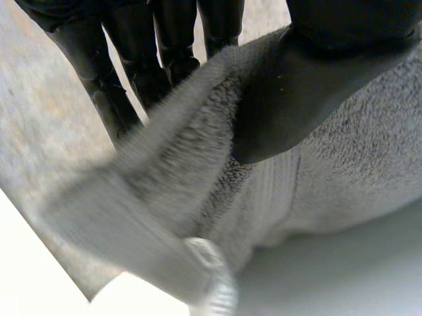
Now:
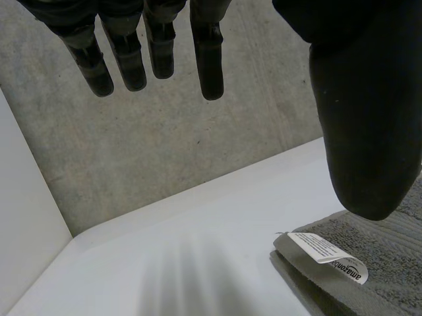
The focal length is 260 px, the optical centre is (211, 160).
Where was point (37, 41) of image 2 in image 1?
[16, 114]
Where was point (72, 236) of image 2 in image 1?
[88, 300]
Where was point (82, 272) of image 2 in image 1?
out of view
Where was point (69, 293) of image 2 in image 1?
out of view
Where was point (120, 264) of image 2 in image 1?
out of view
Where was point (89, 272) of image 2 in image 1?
out of view
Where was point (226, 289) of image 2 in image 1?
out of view
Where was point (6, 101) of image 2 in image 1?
out of view
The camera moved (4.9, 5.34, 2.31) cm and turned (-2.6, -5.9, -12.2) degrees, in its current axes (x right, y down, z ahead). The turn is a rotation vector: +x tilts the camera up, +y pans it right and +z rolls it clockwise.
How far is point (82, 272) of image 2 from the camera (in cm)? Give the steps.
In image 1: out of view, so can't triangulate
Estimated depth ≈ 37.6 cm
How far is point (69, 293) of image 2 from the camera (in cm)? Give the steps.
In image 1: out of view, so can't triangulate
Estimated depth ≈ 33.0 cm
